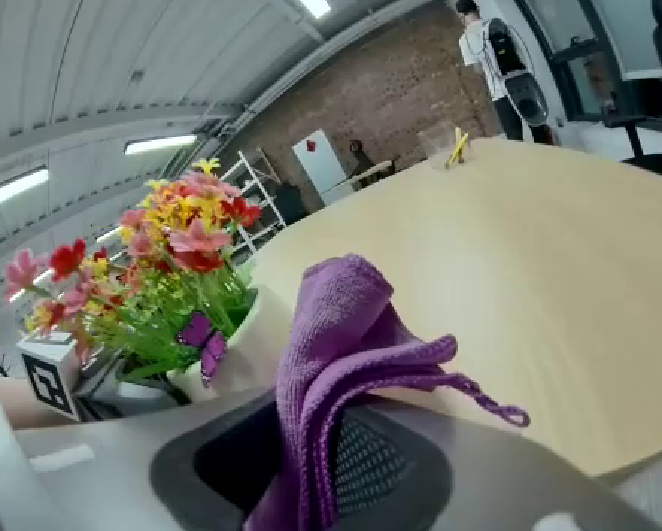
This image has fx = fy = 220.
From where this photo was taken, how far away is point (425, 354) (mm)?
I'd say 84 mm.

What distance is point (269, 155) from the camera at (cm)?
Maybe 419.9 cm.

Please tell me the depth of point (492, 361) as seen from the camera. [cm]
Depth: 12.7 cm.

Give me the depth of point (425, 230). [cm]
I'd estimate 33.6 cm.

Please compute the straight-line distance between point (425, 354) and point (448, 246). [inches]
They're about 8.7 in apart.

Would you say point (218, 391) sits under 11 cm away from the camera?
no

